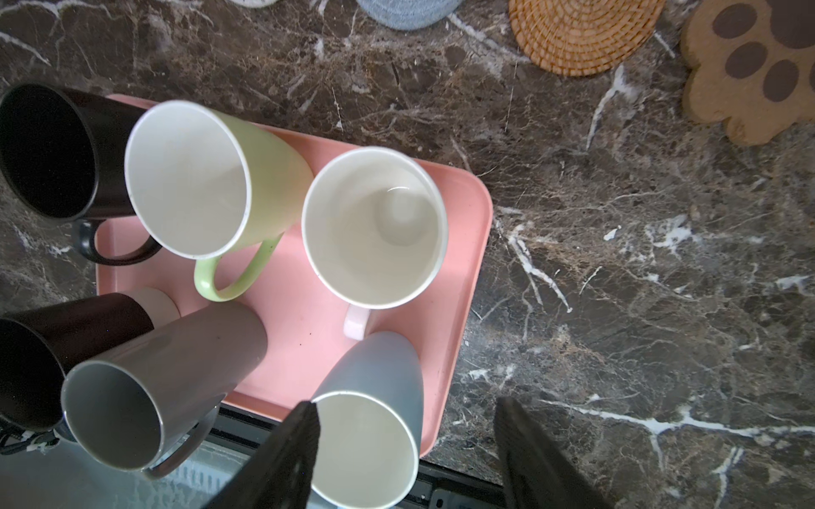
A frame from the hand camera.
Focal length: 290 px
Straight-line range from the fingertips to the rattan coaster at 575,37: 26.0 centimeters.
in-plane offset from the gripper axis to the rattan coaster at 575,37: Right 12.2 centimeters, up 12.6 centimeters.
